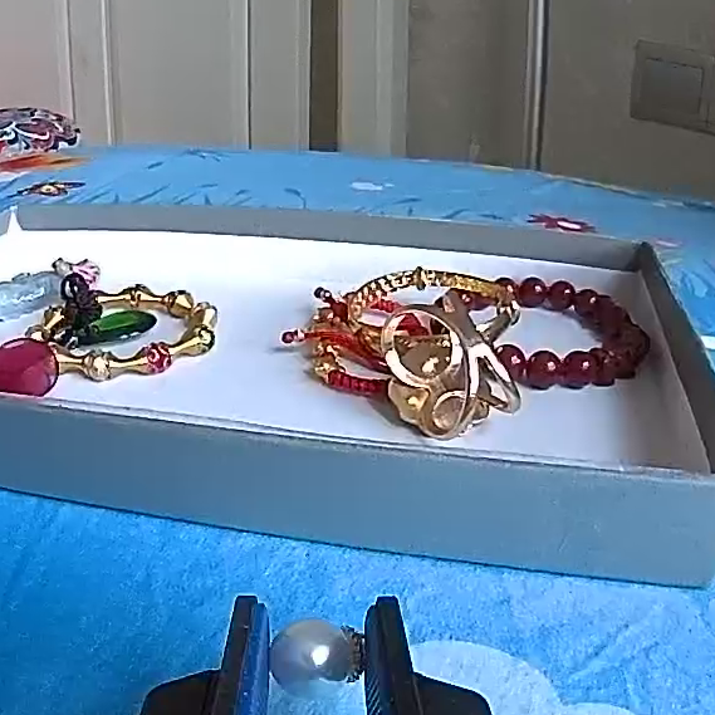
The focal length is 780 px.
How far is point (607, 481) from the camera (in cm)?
15.5
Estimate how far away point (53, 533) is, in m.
0.188
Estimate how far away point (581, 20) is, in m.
0.724
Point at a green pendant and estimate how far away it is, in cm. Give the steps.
Location: (117, 327)
Edges: (69, 337), (155, 315)
Apparent size = sqrt((155 - 69)**2 + (337 - 315)**2) = 89 px
True size ~ 3.3 cm
Distance from the camera = focal length * true size / apparent size = 780 * 3.3 / 89 = 28.9 cm
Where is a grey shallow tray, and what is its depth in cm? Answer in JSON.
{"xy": [661, 519], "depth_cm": 15.7}
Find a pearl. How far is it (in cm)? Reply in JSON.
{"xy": [312, 650], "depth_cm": 13.0}
